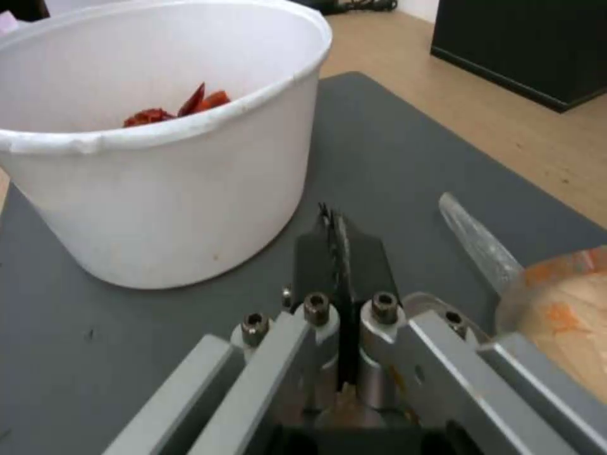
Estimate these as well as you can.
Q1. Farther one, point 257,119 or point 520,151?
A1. Point 520,151.

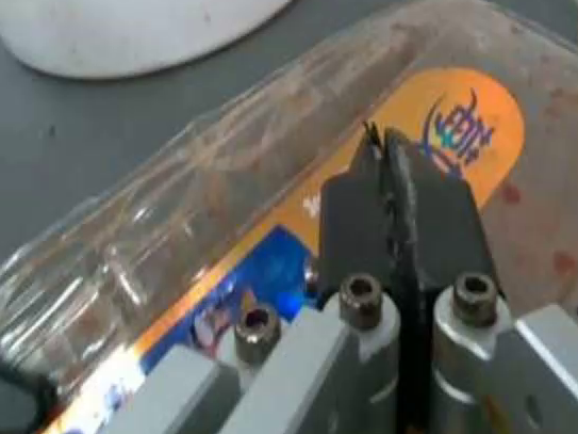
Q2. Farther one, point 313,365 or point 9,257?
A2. Point 9,257.

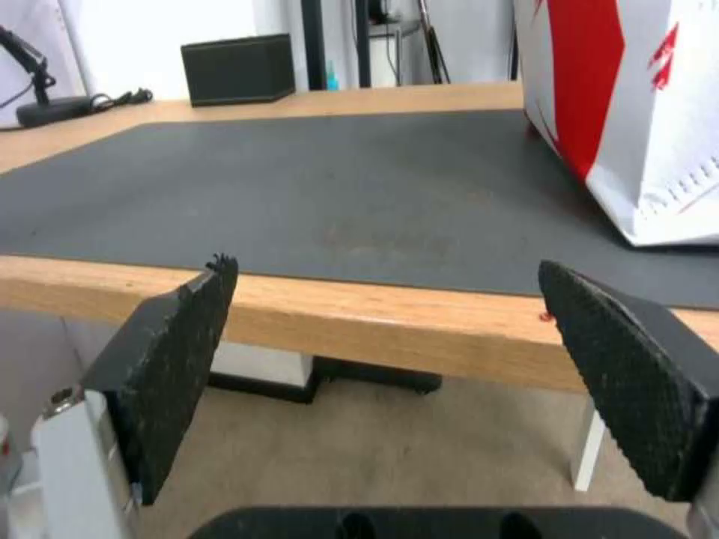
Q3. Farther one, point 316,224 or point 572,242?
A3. Point 316,224.

